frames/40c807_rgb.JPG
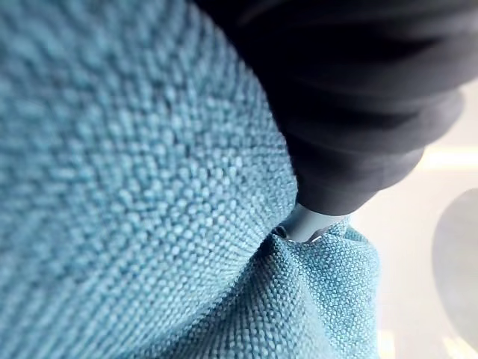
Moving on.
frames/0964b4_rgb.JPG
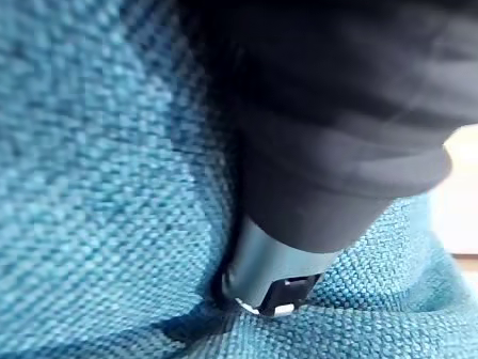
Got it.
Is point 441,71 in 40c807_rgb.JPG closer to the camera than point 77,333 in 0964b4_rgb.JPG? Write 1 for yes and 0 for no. 1
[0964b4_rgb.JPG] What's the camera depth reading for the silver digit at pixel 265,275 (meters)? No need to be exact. 0.08 m
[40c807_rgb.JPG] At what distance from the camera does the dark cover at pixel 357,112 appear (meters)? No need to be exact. 0.07 m
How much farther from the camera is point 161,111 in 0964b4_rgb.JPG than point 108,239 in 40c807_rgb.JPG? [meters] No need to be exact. 0.02 m
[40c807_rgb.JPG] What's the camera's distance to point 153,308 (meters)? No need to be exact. 0.08 m
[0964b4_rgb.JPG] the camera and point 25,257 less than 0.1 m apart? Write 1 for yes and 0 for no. 1
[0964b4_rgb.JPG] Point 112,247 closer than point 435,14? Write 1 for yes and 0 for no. 0
